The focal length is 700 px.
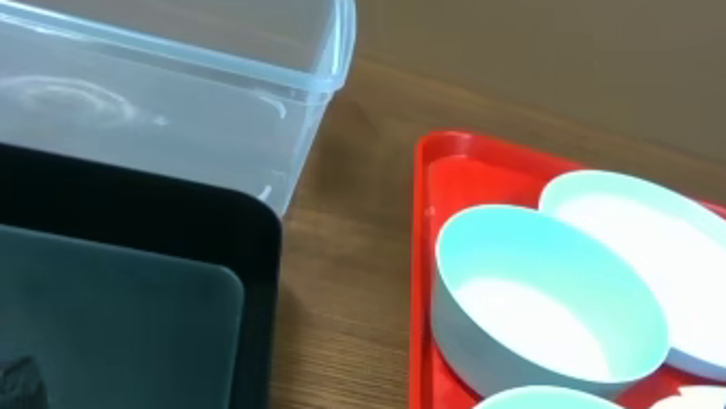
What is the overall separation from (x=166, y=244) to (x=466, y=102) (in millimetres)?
334

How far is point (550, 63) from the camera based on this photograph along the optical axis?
24.03 inches

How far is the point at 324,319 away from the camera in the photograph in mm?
350

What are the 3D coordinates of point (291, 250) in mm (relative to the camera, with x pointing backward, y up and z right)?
(-383, -24, -38)

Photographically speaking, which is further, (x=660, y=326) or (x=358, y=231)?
(x=358, y=231)

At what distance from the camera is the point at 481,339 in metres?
0.31

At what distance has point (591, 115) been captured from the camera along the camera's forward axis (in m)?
0.64

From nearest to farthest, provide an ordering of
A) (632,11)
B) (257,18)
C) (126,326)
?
(126,326), (257,18), (632,11)

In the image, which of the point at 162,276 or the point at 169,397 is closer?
the point at 169,397

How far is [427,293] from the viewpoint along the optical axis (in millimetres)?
374

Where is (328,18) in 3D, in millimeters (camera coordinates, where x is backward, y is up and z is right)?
(-466, 126, -23)

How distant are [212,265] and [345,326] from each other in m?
0.07

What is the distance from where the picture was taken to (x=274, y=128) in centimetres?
34.7

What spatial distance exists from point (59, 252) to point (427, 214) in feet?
0.69

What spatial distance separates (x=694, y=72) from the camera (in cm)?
60.7

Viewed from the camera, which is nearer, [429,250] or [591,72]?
[429,250]

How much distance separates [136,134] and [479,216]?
0.590 ft

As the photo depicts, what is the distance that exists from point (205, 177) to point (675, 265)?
1.046 feet

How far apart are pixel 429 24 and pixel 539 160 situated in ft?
0.54

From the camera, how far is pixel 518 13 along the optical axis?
58.6cm

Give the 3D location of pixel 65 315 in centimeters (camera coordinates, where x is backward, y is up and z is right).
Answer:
(-30.6, -4.6, -12.5)

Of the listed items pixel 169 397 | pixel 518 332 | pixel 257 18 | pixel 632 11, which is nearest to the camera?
pixel 169 397

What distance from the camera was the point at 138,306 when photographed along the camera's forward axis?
0.32 meters
